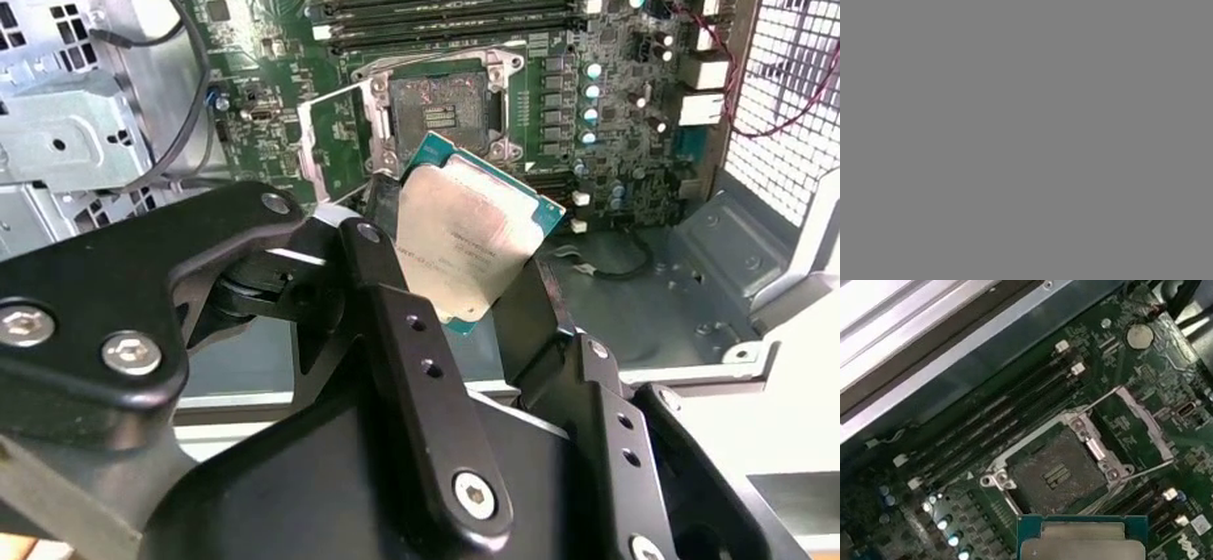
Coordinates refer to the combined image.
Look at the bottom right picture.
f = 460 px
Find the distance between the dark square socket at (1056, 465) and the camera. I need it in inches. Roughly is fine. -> 14 inches
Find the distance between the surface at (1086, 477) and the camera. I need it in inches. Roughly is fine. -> 14 inches
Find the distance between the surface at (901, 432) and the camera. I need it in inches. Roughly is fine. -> 13 inches
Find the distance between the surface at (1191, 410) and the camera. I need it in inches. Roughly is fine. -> 13 inches
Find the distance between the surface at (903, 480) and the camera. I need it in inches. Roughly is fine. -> 14 inches
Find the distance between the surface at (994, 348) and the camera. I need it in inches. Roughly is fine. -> 11 inches
